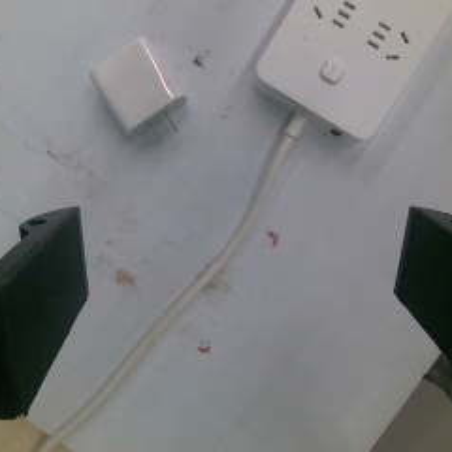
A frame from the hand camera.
**Hey, could you tell me where the power strip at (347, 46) sits relative to the gripper camera? Give me x, y, z in millimeters, with the axes defined as x forward, y right, z down.**
(253, 88, -112)

